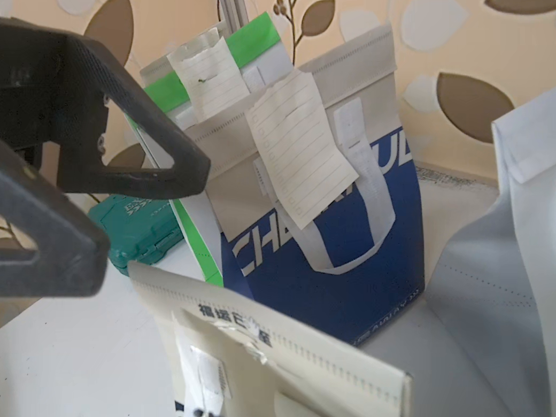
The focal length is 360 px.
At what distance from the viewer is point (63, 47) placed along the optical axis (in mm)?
143

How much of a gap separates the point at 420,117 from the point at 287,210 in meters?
0.368

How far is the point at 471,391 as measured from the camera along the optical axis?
1.156 ft

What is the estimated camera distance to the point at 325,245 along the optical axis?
32.8 cm

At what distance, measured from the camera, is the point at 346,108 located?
0.317m

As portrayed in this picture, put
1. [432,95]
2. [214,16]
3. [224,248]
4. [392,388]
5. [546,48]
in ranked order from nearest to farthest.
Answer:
[392,388], [224,248], [546,48], [432,95], [214,16]

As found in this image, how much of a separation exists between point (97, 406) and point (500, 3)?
622 mm

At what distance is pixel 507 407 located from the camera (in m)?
0.340

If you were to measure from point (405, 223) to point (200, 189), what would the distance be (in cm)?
27.2

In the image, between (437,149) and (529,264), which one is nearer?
(529,264)

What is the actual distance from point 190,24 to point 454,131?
18.90 inches

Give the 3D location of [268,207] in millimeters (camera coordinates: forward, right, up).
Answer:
(291, -9, 0)

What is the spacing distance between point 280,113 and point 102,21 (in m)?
0.472

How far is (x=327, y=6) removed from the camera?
606 mm

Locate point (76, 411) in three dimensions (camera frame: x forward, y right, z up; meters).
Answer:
(0.387, -0.247, -0.235)

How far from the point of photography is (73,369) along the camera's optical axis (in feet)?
1.426

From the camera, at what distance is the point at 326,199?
12.24 inches

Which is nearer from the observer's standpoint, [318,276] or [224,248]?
[224,248]

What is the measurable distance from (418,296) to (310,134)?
227mm

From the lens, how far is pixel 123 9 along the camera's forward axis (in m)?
0.597

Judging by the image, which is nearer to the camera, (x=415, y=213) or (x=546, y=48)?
(x=415, y=213)

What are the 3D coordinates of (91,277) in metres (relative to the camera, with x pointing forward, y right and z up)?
(0.074, -0.043, -0.014)

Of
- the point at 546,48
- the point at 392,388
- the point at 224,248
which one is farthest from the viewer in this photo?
the point at 546,48
